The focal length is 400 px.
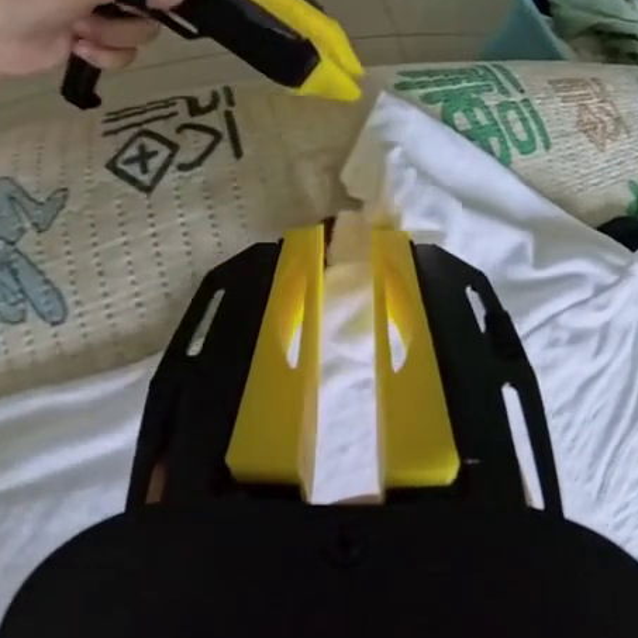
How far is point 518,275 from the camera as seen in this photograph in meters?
0.214

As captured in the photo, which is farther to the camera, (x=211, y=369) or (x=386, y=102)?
(x=386, y=102)

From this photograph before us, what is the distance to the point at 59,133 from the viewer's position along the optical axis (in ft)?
0.596

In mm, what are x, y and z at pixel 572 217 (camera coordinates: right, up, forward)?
(177, 65, 236)

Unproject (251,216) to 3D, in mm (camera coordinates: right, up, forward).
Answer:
(-35, 52, 199)

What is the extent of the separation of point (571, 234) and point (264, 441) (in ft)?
0.808

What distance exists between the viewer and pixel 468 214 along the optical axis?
0.204 meters

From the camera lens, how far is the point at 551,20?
531mm

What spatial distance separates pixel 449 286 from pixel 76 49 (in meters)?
0.195

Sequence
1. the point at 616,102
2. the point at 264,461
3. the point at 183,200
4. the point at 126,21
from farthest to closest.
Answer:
the point at 616,102
the point at 183,200
the point at 126,21
the point at 264,461

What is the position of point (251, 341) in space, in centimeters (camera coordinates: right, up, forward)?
(-1.4, -0.5, 8.5)

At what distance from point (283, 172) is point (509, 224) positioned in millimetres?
135

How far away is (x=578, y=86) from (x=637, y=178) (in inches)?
3.99

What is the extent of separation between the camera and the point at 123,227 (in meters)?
0.184

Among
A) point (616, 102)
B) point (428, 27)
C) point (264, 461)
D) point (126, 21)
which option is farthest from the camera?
point (428, 27)

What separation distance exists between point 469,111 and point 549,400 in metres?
0.199

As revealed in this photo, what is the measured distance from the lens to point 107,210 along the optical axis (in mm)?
182

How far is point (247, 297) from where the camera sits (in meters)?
0.094

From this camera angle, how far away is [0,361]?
0.549 ft

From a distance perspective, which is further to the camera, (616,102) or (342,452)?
(616,102)

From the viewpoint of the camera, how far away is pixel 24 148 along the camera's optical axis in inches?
6.91

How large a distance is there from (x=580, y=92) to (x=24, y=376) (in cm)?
45.1
